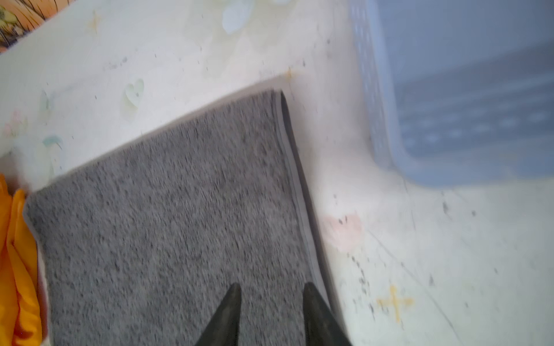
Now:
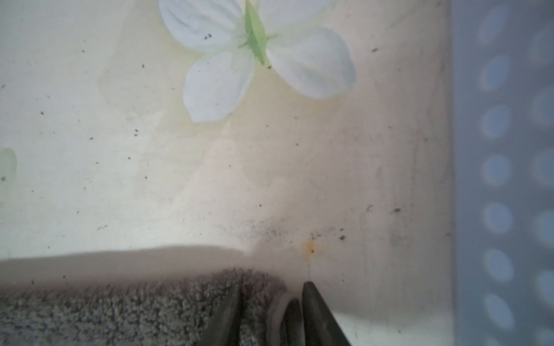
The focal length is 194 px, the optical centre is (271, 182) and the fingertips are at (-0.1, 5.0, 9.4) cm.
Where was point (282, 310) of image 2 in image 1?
[279, 102]
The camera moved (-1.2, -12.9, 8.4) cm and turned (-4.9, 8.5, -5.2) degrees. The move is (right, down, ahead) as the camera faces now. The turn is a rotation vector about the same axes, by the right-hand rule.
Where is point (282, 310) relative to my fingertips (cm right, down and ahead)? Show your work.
Match in image 1: (279, 102)
Lens distortion: small, but non-square pixels can throw off triangulation
Depth: about 9.0 cm
Right of the camera: about 0.5 cm
Down from the camera: about 5.5 cm
Offset = (right, down, depth) - fingertips = (0.5, 5.5, 9.0) - (-0.1, 5.0, 9.4) = (0.6, 0.5, -0.4) cm
Between the fingers? yes
